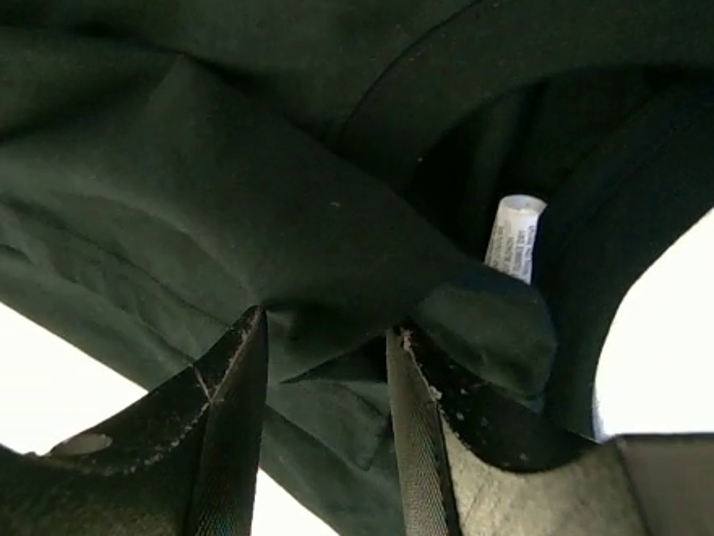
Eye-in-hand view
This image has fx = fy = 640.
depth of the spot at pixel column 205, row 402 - 9.2 centimetres
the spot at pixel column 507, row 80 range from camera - 14.0 centimetres
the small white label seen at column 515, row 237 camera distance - 15.9 centimetres
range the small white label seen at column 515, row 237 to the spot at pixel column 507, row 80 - 4.0 centimetres
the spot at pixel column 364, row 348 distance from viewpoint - 17.7 centimetres
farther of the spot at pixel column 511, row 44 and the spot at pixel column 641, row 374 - the spot at pixel column 641, row 374
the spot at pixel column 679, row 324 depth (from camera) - 16.1 centimetres
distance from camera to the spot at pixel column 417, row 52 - 14.7 centimetres
